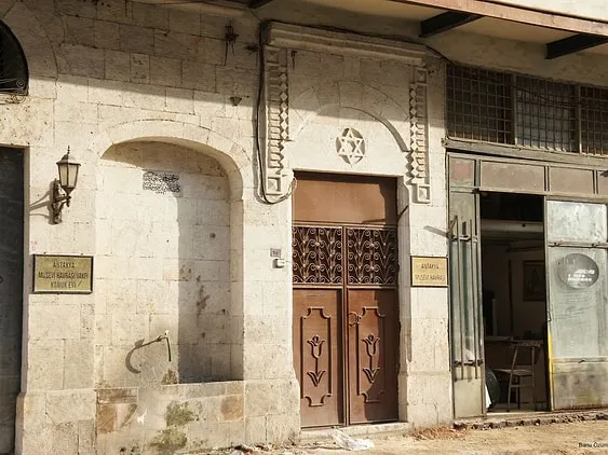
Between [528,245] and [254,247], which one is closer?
[254,247]

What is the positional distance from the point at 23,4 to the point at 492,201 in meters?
8.71

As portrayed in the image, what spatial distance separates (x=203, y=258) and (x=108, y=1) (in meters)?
2.91

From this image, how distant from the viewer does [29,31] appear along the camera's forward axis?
9200mm

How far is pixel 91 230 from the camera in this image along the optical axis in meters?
9.38

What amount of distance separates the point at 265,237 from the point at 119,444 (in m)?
2.72

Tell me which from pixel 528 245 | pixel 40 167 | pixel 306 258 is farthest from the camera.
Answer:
pixel 528 245

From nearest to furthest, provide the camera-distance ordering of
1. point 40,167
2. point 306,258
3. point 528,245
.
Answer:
1. point 40,167
2. point 306,258
3. point 528,245

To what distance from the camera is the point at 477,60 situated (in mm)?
12005

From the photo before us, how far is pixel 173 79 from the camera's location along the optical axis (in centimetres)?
998

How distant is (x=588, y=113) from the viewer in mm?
13021

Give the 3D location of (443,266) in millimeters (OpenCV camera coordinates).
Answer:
(1728, 489, 11562)

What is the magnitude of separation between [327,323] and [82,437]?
3213mm

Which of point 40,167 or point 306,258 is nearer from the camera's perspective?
point 40,167

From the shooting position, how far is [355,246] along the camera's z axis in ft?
36.7

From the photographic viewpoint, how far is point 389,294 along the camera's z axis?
11.4 metres

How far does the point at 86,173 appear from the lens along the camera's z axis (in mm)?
9424

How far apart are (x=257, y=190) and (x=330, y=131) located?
1.22 meters

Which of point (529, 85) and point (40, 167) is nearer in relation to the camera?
point (40, 167)

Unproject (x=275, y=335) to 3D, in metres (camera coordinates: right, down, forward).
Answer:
(-0.31, 1.20, 10.35)

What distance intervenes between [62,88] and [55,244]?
1.56 meters

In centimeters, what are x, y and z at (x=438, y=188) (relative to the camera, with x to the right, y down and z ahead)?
(169, -49, 1166)

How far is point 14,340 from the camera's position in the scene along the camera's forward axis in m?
9.09
